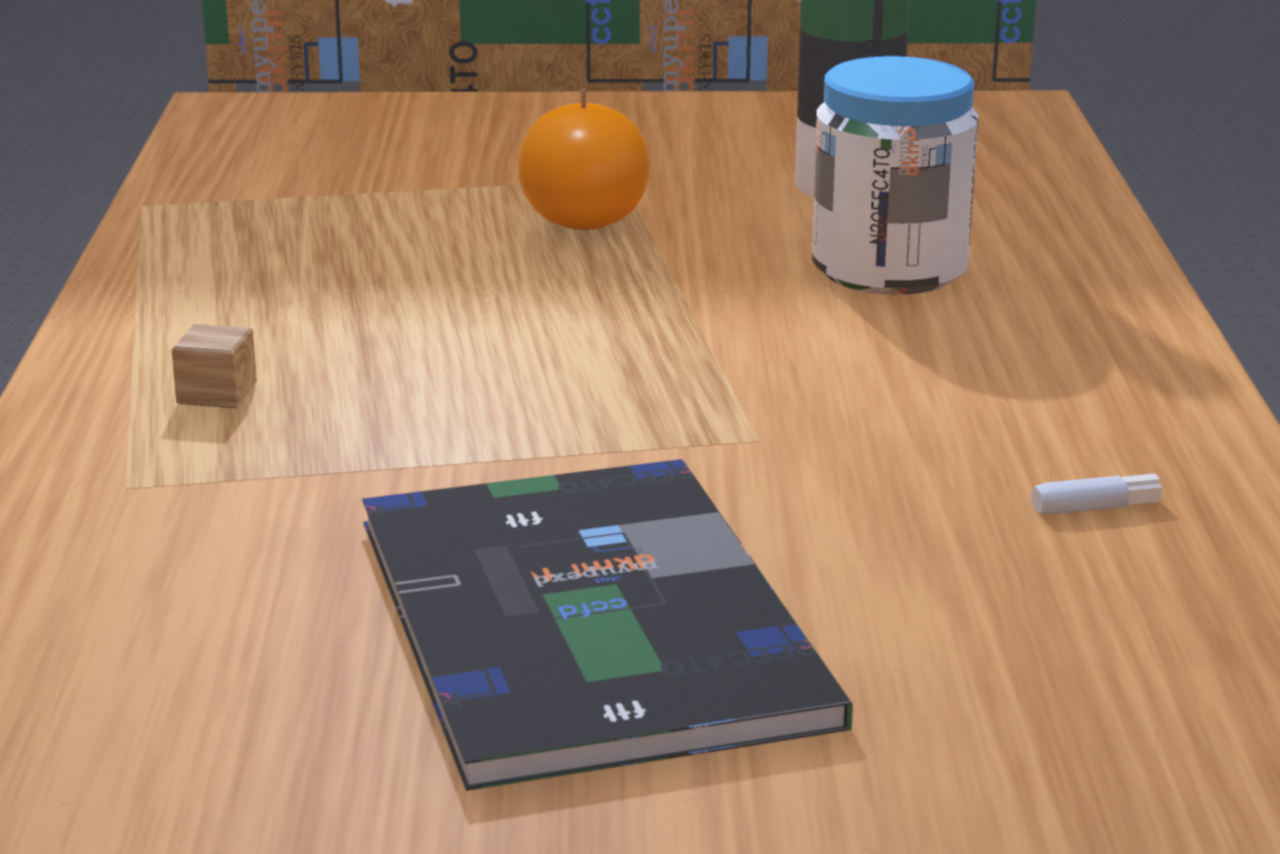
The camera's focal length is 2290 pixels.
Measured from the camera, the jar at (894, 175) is 112.7 centimetres away.
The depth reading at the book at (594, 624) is 83.6 centimetres.
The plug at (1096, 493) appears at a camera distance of 93.8 centimetres.
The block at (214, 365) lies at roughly 102.4 centimetres from the camera.
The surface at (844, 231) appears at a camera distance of 115.1 centimetres.
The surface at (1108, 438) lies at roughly 100.7 centimetres from the camera.
